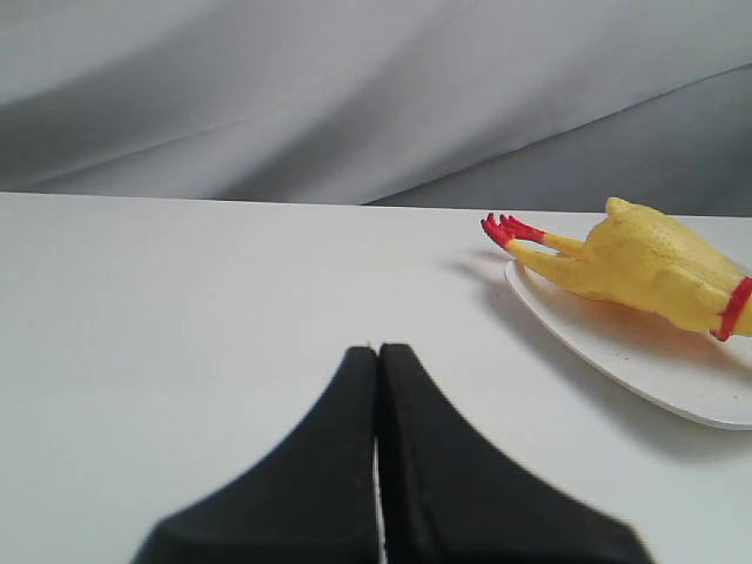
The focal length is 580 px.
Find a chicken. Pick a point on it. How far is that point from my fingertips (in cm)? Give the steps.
Where the fingertips would meet: pixel (381, 410), depth ~ 12.0 cm
Chicken: pixel (640, 261), depth ~ 43.6 cm
Ahead = object depth - fingertip depth = 43.6 - 12.0 = 31.6 cm
Right of the fingertips ~ 19.8 cm
Down from the fingertips ~ -2.8 cm
Straight-line distance = sqrt(ahead**2 + right**2 + down**2) = sqrt(31.6**2 + 19.8**2 + (-2.8)**2) = 37.4 cm
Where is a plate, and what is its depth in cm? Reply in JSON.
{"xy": [693, 375], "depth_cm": 41.5}
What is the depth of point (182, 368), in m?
0.42
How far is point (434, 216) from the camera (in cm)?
65.9
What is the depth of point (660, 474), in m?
0.34
